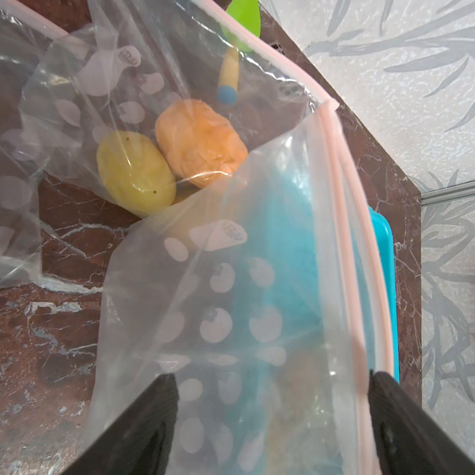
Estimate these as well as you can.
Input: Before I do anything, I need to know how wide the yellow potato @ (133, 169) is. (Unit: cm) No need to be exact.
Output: 5
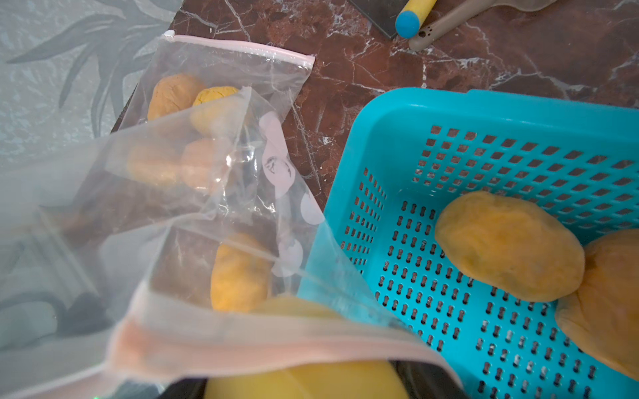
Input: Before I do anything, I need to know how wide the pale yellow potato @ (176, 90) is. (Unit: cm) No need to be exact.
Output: 5
